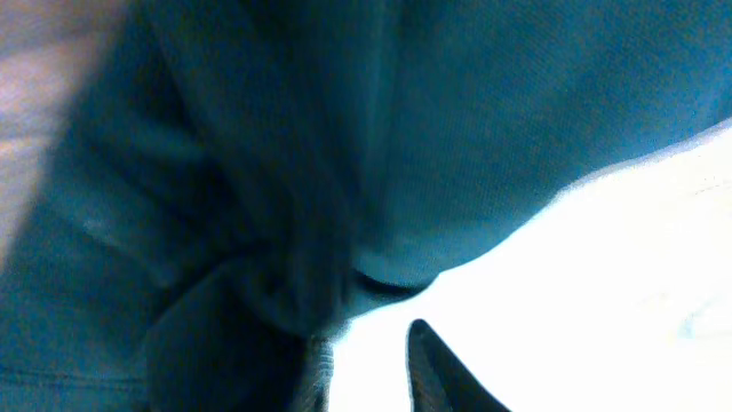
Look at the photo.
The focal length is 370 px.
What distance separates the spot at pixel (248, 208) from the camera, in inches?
The depth is 4.6 inches.
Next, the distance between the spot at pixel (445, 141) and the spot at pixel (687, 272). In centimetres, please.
Best guess: 17.0 centimetres.
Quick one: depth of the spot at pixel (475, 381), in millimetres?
Roughly 66 millimetres.
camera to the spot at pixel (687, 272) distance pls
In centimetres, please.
That's 18.3 centimetres.
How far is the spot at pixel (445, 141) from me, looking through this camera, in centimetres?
About 10.0 centimetres from the camera.
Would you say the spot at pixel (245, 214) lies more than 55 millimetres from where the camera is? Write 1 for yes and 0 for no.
1
